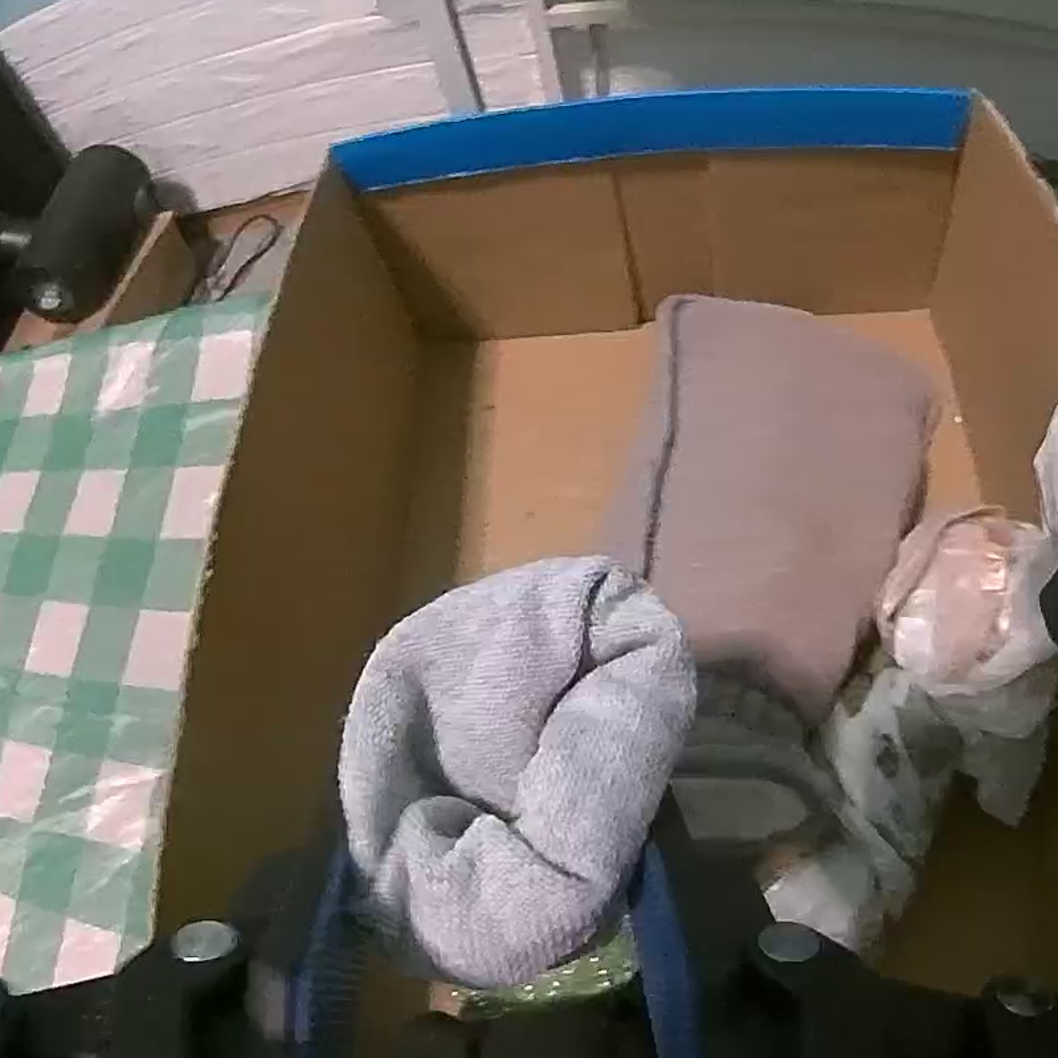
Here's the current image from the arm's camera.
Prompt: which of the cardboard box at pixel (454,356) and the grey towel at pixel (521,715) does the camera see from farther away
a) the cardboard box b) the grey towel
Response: a

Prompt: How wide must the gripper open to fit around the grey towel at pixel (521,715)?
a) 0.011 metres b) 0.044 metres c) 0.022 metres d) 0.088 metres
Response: b

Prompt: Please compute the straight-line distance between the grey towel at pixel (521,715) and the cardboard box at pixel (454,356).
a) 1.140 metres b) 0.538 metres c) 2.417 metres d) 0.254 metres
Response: d

